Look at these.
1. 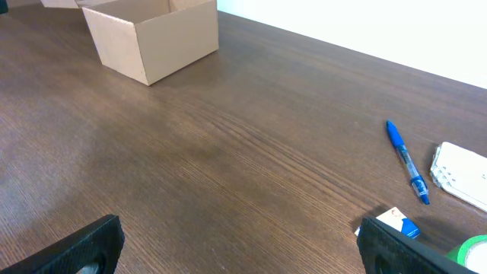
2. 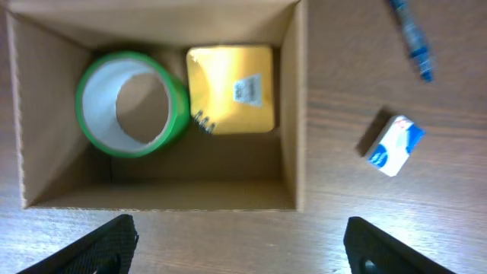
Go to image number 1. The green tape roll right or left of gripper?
right
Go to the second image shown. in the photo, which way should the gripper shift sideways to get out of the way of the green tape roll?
right
